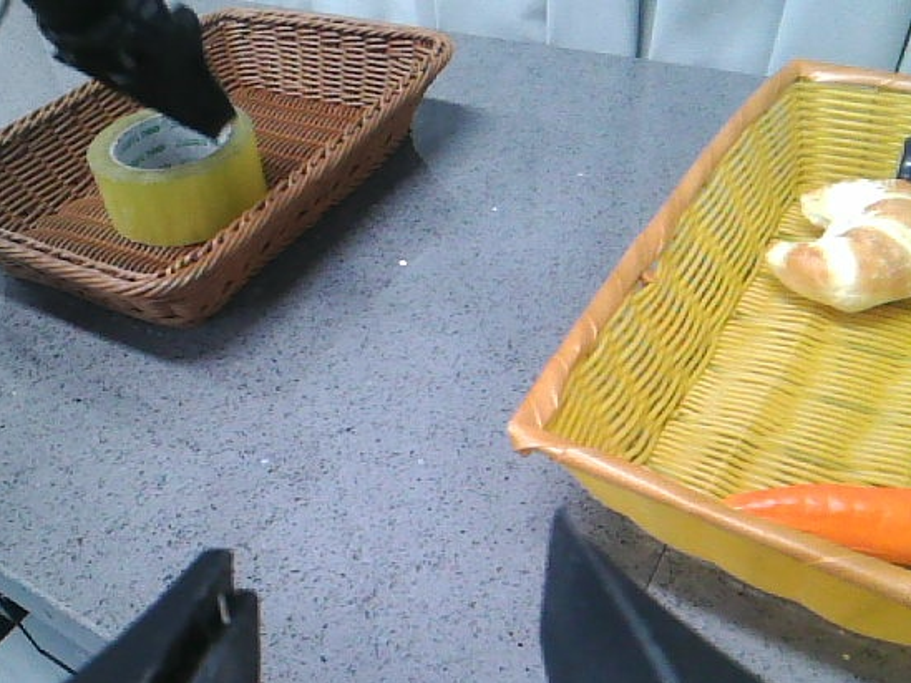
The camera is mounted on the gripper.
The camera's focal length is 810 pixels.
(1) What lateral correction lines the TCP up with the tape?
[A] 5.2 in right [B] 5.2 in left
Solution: B
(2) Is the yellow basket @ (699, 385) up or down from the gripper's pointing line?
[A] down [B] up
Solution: A
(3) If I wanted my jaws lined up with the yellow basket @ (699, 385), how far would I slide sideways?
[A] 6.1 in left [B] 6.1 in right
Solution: B
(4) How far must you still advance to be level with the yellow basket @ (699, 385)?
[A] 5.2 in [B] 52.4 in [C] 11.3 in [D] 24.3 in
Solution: C
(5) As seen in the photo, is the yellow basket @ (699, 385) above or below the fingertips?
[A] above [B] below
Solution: A
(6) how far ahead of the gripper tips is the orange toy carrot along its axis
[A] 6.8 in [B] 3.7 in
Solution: A
